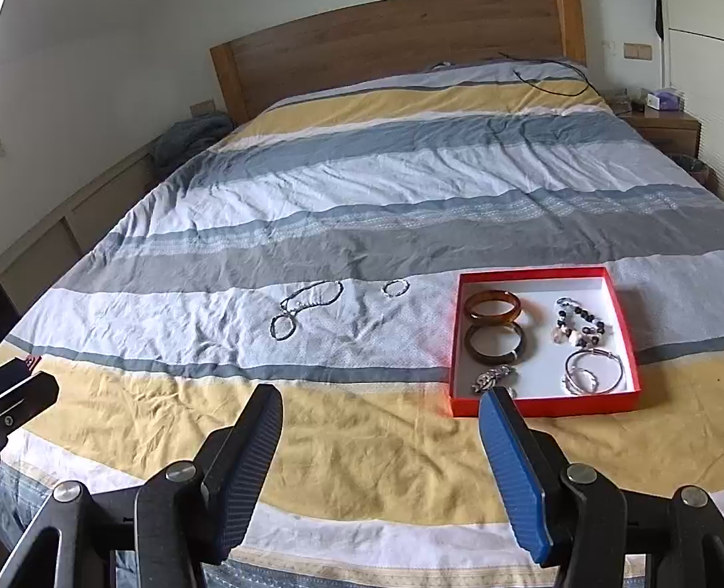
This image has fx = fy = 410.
Query: Checking: how far is the bed at (371, 207) from my camera right now?
(A) 1.430 metres
(B) 0.483 metres
(C) 0.831 metres
(D) 2.461 metres
Result: (C)
Query: the depth at pixel (470, 311)?
(A) 0.504 metres
(B) 0.246 metres
Result: (A)
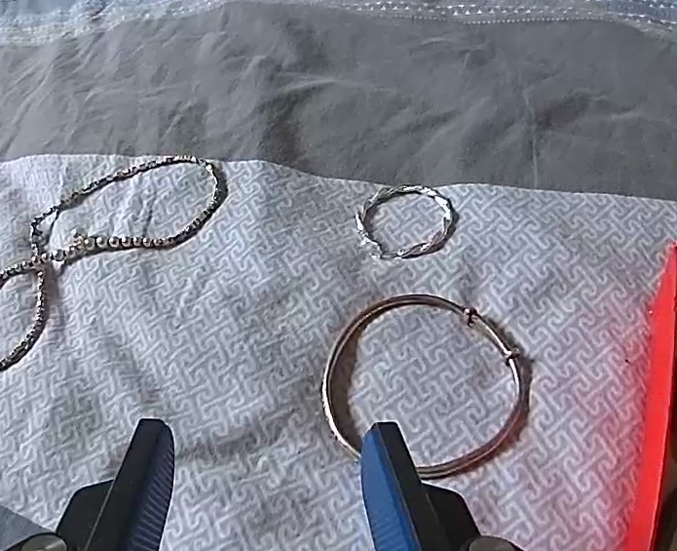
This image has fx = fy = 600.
Query: Checking: how far is pixel (120, 547) from my camera right now?
(A) 0.074 metres
(B) 0.162 metres
(C) 0.034 metres
Result: (A)
Query: the depth at the red box at (657, 398)?
(A) 0.161 metres
(B) 0.335 metres
Result: (A)
